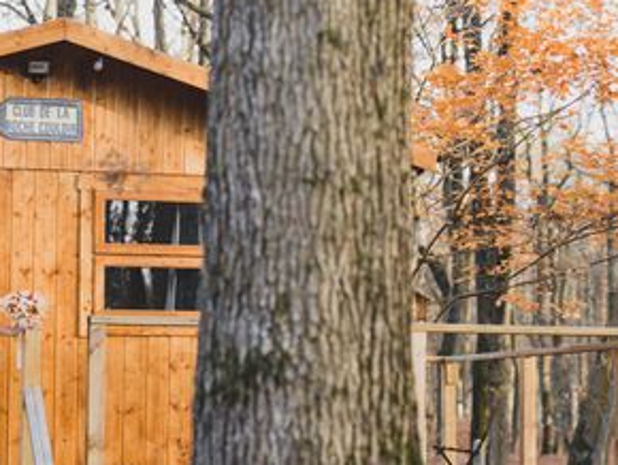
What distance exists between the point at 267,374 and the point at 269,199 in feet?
1.57

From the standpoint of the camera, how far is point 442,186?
16059 millimetres

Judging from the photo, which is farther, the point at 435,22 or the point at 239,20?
the point at 435,22

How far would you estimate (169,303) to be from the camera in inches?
406

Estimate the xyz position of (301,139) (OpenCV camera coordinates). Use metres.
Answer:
(-0.02, -0.25, 3.88)

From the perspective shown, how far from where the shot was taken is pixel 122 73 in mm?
10518

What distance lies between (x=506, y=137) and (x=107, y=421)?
23.4 feet

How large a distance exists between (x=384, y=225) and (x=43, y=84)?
677 centimetres

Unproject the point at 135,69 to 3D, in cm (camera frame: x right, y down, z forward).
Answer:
(-130, -122, 1052)

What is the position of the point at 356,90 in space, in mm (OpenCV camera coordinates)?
(132, -394, 3942)

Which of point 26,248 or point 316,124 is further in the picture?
point 26,248

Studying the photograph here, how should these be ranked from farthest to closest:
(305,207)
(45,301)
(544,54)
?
(544,54), (45,301), (305,207)

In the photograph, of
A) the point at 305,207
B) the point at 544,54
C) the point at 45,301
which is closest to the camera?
the point at 305,207

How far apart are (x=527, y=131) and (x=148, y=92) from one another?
6.12m

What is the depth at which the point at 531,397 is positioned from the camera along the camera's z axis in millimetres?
10576

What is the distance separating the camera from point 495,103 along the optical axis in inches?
622

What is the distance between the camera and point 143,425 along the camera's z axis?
1018 cm

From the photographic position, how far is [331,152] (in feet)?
12.8

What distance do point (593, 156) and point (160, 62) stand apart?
21.1 ft

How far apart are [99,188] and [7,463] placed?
83.2 inches

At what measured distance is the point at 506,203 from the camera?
15.6 meters

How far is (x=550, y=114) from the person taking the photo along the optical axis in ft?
48.2

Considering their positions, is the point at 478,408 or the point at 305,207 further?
the point at 478,408
